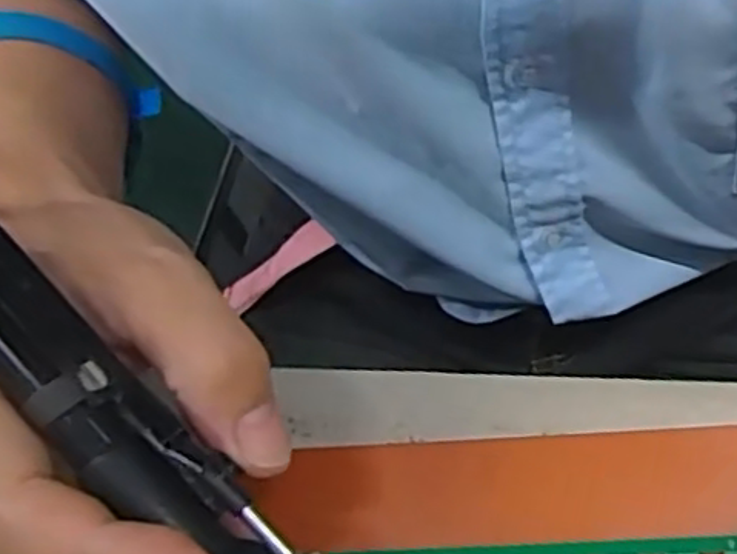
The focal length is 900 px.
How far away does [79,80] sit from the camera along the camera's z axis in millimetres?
361

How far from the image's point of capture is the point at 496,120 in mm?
338

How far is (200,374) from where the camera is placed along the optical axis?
23.0 cm

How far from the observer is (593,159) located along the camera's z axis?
349mm

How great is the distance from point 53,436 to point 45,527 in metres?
0.02

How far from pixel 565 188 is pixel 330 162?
0.09m

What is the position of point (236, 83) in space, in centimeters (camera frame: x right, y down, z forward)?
(-4.4, -6.9, 34.2)

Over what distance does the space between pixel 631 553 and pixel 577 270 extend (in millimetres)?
182

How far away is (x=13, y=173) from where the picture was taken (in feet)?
0.99

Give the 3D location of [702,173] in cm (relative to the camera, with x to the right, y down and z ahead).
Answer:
(13.4, -4.2, 34.1)

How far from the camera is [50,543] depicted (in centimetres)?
20.6

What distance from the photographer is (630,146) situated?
345mm

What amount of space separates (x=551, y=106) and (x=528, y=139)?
1.6cm

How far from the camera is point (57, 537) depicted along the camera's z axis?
0.21 m

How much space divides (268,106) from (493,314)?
0.630 ft

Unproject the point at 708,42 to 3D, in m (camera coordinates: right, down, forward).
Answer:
(0.110, -0.077, 0.275)

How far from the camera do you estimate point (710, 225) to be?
376 millimetres
